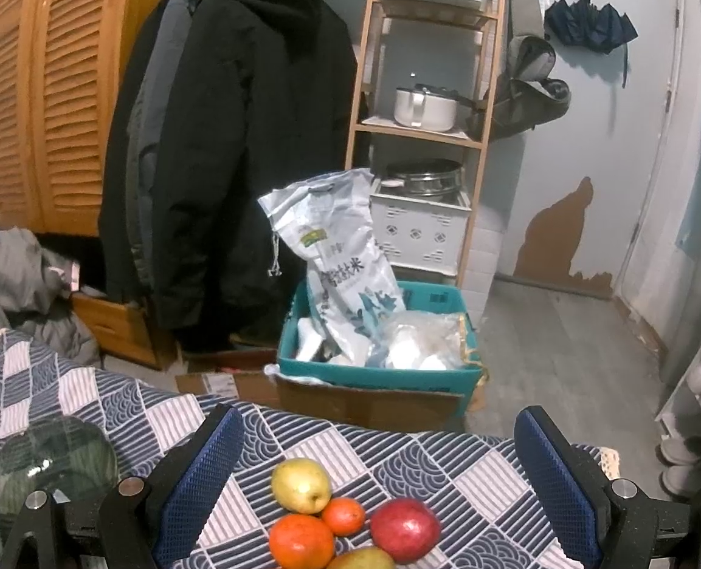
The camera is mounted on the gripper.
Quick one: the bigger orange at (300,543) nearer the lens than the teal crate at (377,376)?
Yes
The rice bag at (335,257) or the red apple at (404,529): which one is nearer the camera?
the red apple
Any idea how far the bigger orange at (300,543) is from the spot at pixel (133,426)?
It's about 0.286 meters.
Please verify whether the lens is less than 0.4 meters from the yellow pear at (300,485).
Yes
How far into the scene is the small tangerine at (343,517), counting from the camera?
It's 0.329 meters away.
